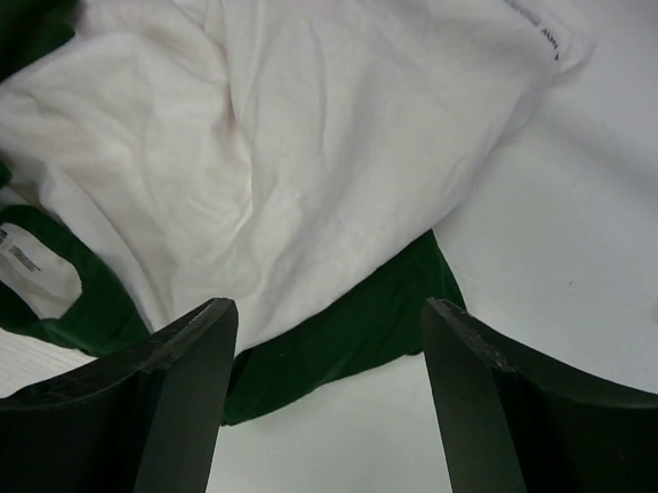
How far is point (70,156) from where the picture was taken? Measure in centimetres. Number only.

30.0

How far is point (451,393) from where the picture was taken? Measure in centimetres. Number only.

11.4

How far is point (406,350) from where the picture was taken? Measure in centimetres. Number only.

30.3

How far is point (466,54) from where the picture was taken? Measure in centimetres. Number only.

28.5

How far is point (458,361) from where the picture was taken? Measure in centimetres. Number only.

10.7

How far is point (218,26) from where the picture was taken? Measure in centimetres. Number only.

27.2

